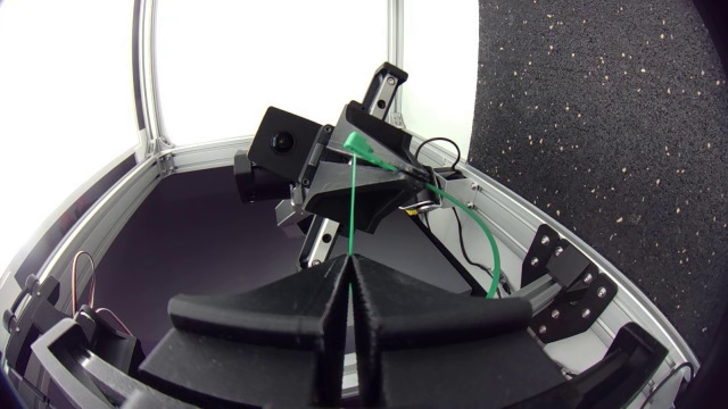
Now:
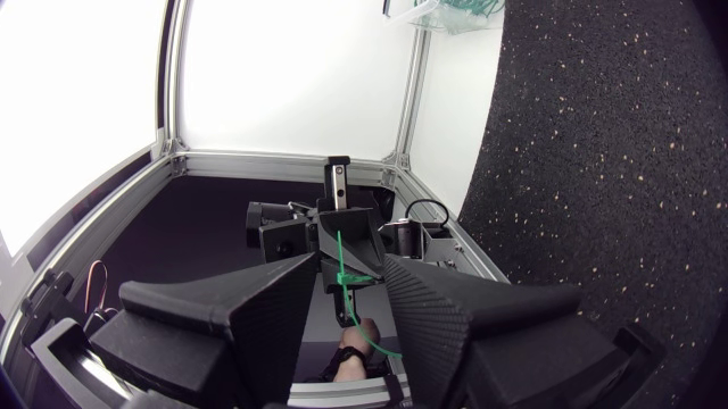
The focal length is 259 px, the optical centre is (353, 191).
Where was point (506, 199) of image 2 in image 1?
[516, 124]
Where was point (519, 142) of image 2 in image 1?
[516, 66]
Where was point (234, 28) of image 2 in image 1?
[205, 16]
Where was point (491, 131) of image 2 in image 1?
[485, 63]
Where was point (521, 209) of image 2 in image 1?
[534, 130]
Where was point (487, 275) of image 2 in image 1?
[516, 208]
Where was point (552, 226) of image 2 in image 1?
[570, 138]
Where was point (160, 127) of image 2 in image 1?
[142, 129]
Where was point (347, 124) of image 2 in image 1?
[333, 92]
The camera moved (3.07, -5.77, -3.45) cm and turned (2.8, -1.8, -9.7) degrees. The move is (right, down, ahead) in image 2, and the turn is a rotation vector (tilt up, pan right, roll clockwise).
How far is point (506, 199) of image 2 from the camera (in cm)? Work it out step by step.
Match in image 1: (516, 124)
Lens distortion: too large to triangulate
Estimated depth ≈ 37.7 cm
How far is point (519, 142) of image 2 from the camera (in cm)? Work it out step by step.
Match in image 1: (516, 66)
Lens distortion: too large to triangulate
Estimated depth ≈ 34.8 cm
